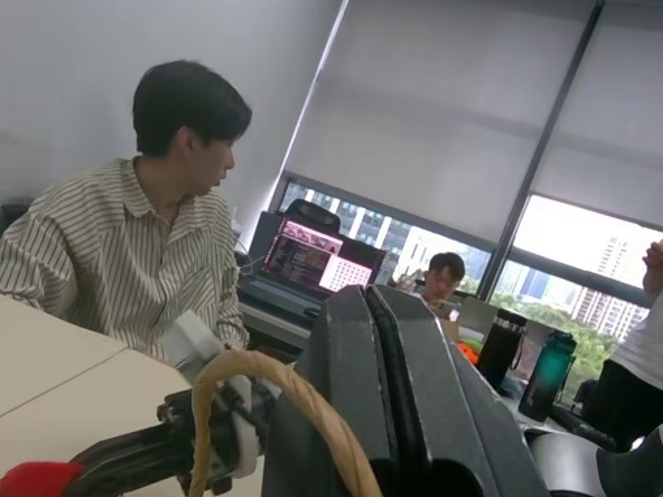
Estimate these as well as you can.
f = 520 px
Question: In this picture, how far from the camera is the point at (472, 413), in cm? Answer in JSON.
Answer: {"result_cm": 6.5}

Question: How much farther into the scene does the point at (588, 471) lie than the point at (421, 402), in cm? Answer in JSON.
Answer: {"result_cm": 28.0}

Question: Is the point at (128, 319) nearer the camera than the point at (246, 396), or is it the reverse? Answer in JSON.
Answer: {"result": "point at (246, 396)"}

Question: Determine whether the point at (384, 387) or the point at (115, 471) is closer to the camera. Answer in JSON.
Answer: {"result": "point at (384, 387)"}

